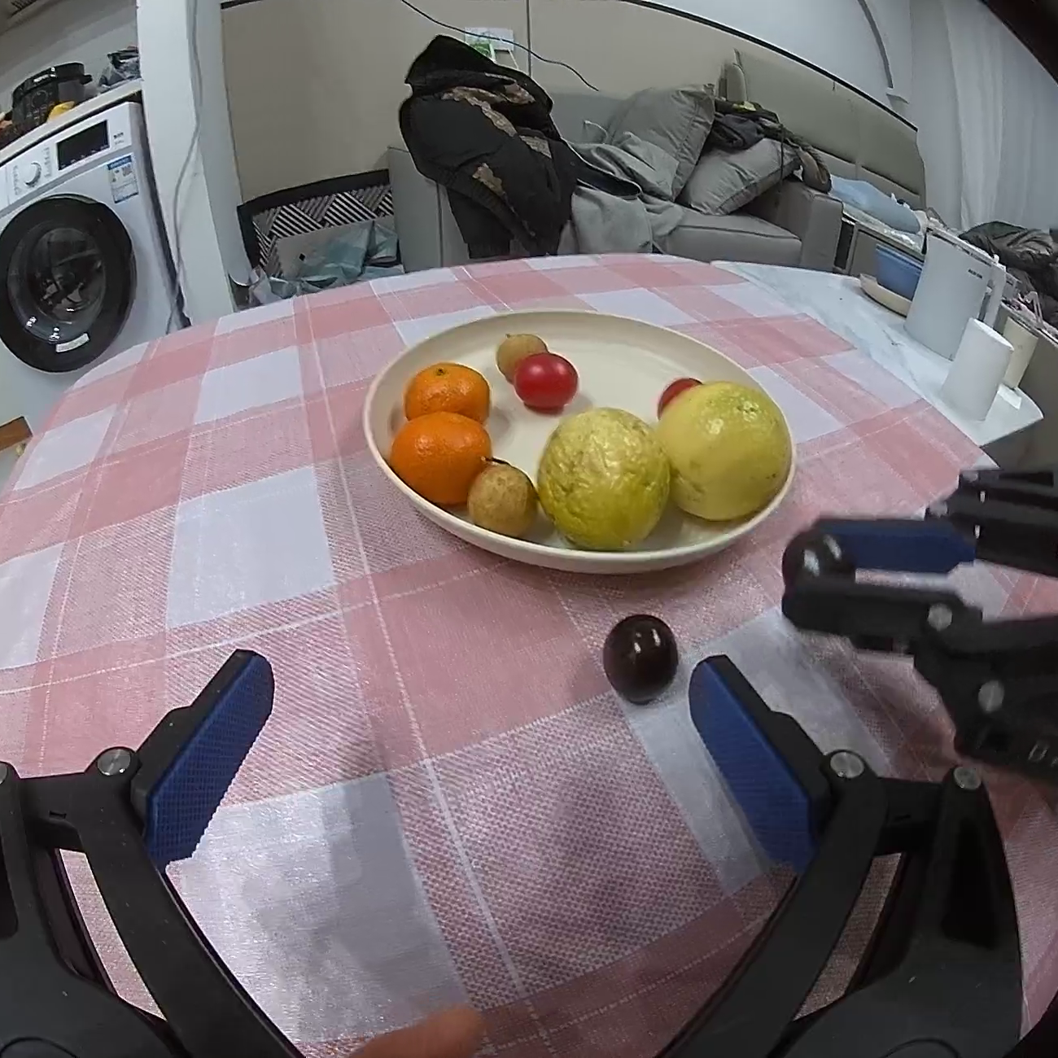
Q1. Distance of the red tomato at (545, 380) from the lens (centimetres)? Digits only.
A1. 22.8

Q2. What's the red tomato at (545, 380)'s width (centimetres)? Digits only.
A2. 3.1

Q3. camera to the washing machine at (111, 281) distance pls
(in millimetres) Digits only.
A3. 862

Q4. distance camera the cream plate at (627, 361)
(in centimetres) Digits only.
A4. 27.5

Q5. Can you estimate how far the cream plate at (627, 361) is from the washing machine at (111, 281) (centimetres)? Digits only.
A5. 122.6

